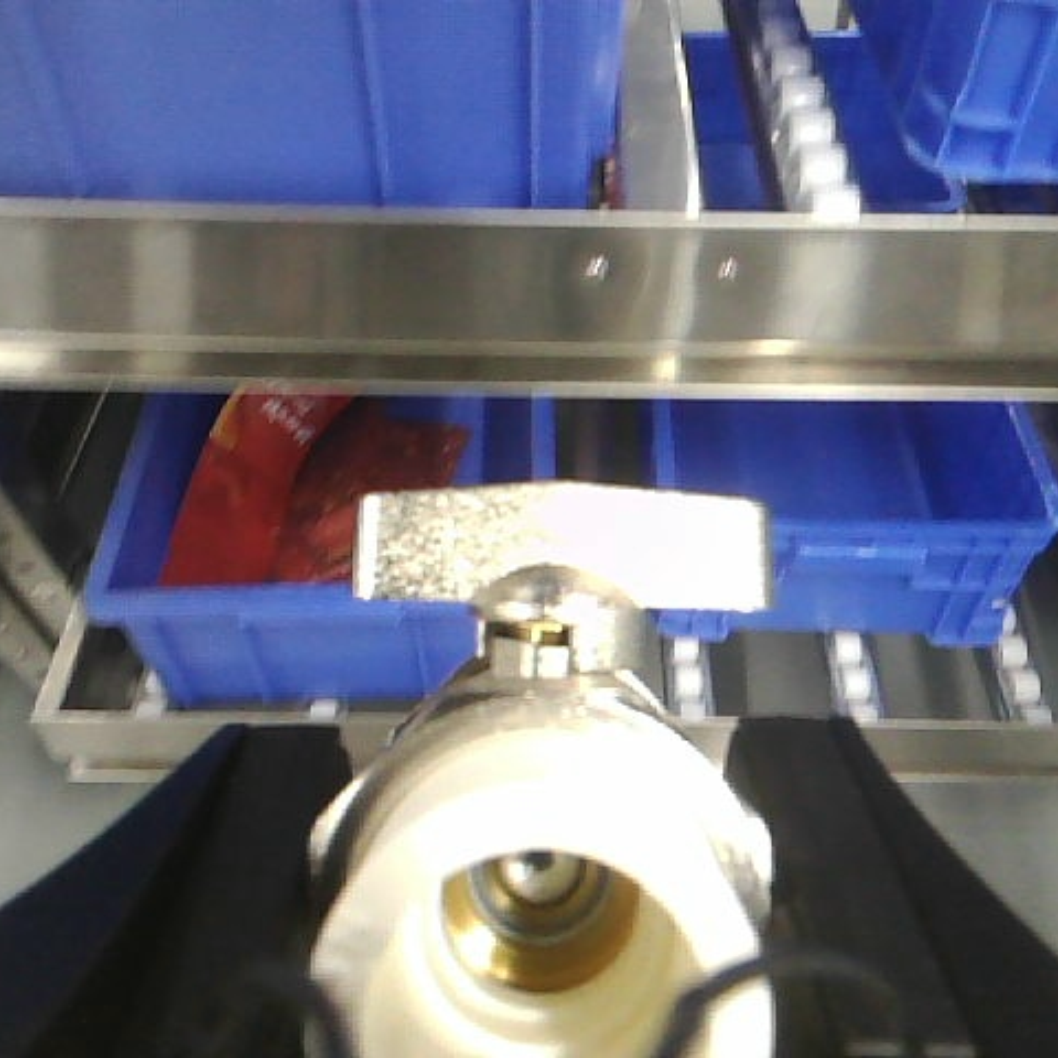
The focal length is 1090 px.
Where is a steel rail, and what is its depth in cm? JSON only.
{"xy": [545, 289], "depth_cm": 50.0}
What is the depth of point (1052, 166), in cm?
53.4
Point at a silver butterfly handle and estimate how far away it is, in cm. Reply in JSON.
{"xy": [565, 549], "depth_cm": 15.3}
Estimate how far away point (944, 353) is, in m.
0.537
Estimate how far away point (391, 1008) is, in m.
0.097
